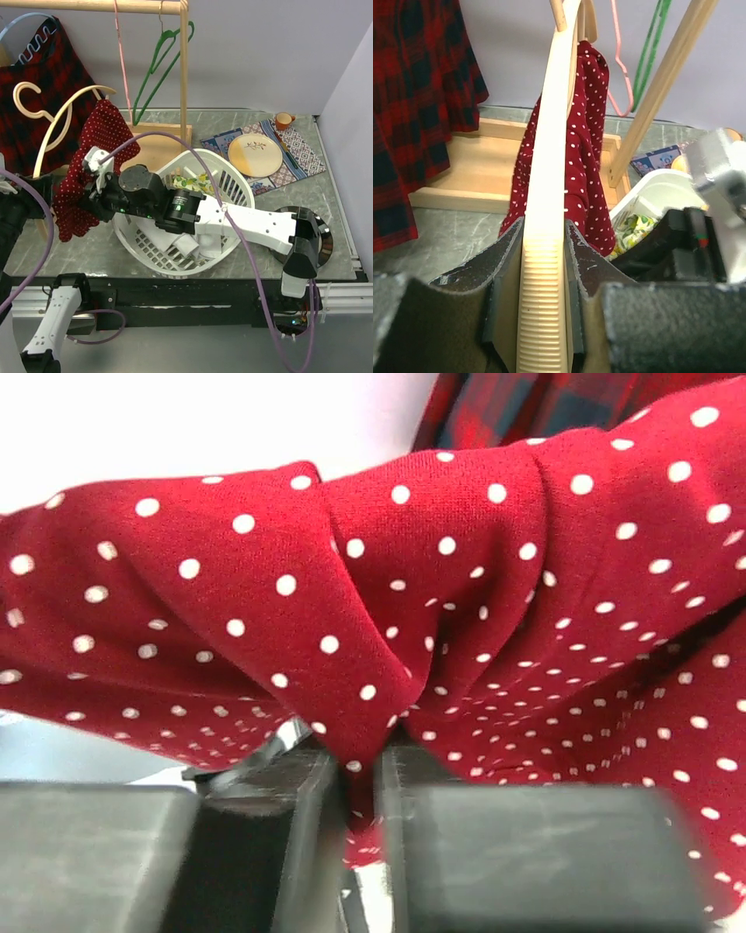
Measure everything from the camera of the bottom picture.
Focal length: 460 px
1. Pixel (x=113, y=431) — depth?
The depth is 14.8 in.
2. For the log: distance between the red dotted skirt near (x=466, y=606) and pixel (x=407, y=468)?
It's about 1.2 in.
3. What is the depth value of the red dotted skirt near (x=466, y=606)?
Close to 3.7 in.
